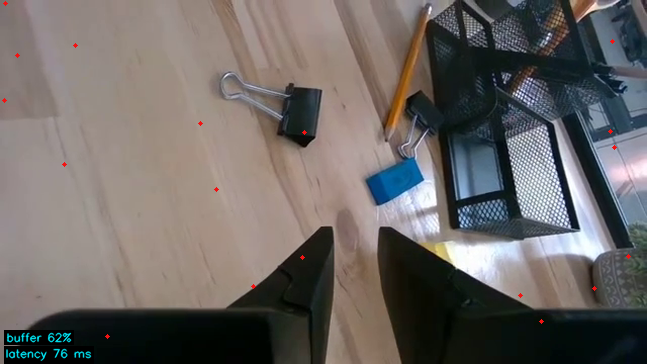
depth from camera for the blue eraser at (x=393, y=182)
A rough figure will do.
22 centimeters.
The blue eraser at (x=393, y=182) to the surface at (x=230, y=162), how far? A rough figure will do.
11 centimeters.
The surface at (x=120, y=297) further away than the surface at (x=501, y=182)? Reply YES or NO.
NO.
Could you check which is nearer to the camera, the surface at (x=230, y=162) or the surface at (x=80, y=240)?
The surface at (x=80, y=240).
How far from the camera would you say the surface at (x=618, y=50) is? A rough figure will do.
255 centimeters.
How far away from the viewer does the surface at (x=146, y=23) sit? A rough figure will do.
16 centimeters.
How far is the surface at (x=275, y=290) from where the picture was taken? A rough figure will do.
6 centimeters.
